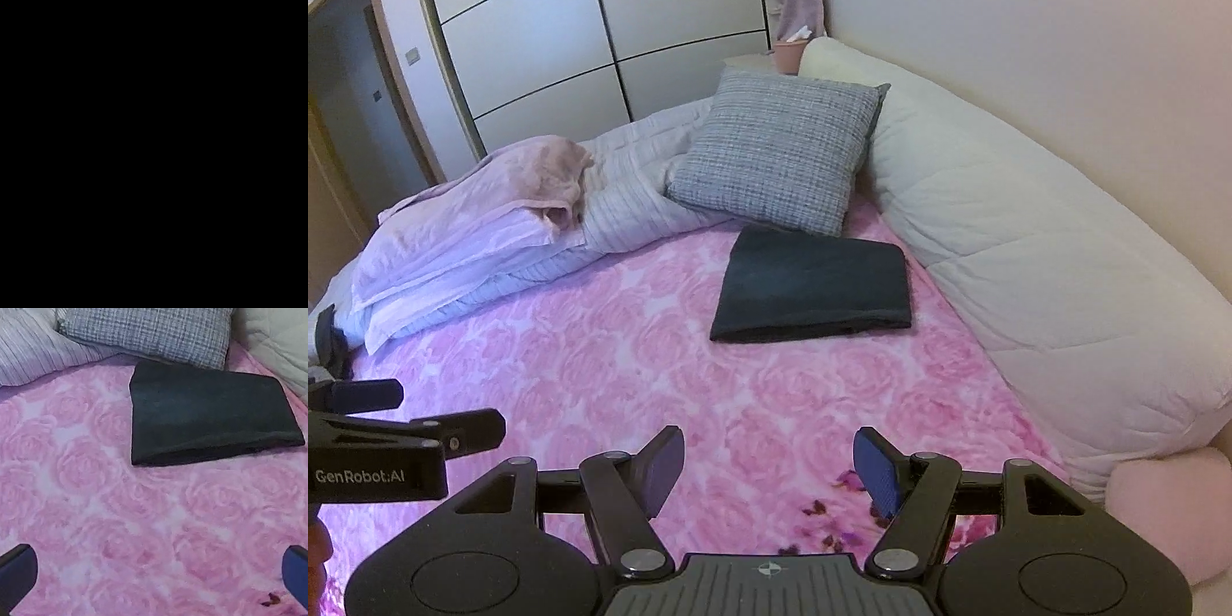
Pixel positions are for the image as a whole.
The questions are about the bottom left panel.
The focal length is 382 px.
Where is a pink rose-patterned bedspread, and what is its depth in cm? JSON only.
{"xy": [48, 500], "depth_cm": 66.3}
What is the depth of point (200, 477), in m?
0.691
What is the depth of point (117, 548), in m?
0.596
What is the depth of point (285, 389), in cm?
85.9
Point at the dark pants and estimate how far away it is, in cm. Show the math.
Position in the image: (212, 413)
Endpoints: (132, 413), (293, 410)
Span in pixels = √((293 − 132)² + (413 − 410)²) = 161 px
Actual span ≈ 33.8 cm
Depth = focal length × actual span / span in pixels = 382 × 33.8 / 161 = 80.2 cm
